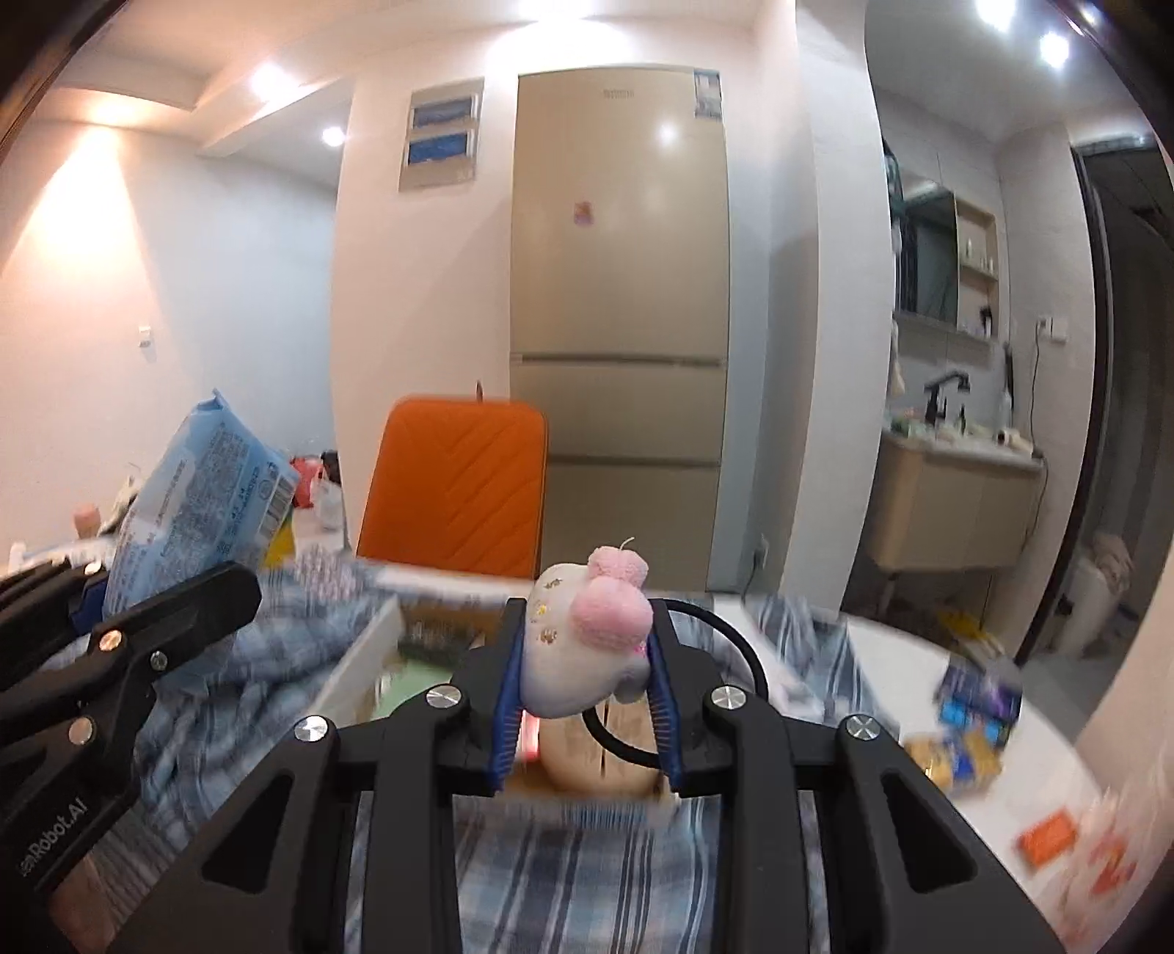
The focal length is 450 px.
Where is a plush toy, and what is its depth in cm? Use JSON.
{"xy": [588, 617], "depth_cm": 9.4}
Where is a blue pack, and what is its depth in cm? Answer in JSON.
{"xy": [218, 494], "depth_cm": 9.2}
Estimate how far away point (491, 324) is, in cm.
149.3
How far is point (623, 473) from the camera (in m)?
1.088
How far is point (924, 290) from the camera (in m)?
1.352
